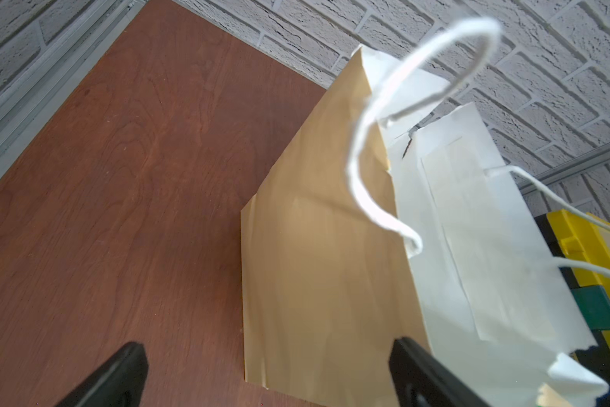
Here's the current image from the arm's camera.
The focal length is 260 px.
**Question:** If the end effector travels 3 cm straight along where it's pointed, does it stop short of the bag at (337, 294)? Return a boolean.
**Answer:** true

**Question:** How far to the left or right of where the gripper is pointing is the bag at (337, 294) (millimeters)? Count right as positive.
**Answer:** 43

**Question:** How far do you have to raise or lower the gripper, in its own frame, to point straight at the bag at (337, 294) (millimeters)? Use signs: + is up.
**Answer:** -44

